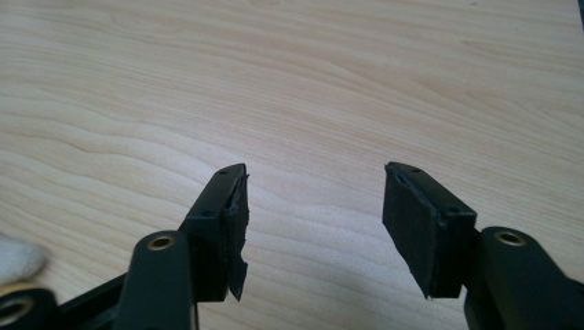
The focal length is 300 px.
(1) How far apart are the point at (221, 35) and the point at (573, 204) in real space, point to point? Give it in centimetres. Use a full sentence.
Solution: The straight-line distance between the point at (221, 35) and the point at (573, 204) is 25.3 cm.
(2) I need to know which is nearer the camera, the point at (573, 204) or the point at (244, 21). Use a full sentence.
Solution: In the depth comparison of the point at (573, 204) and the point at (244, 21), the closer one is the point at (573, 204).
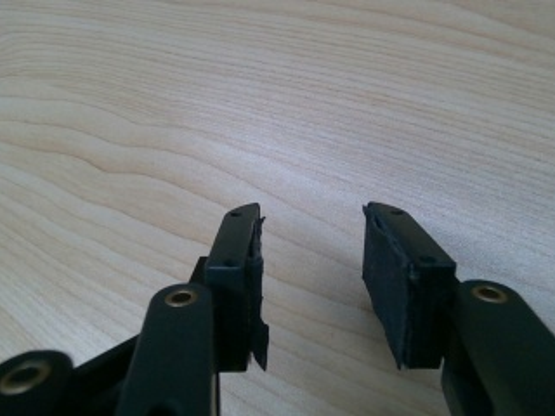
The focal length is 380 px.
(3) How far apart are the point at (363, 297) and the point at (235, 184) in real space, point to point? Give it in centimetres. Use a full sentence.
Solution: The straight-line distance between the point at (363, 297) and the point at (235, 184) is 6.6 cm.
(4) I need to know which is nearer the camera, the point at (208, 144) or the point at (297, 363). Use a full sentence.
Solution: In the depth comparison of the point at (208, 144) and the point at (297, 363), the closer one is the point at (297, 363).
